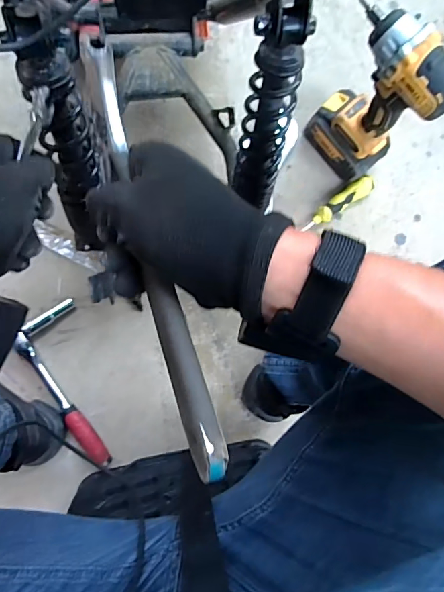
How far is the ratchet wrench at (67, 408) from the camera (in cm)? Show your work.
Edges: (61, 302), (100, 466)
Physical span across the view: about 24.7 cm
Span in the image = sqrt((100 - 61)^2 + (466 - 302)^2) = 169 px
Focal length: about 440 px
Depth = focal length * physical span / span in the image = 440 * 24.7 / 169 = 64.3 cm
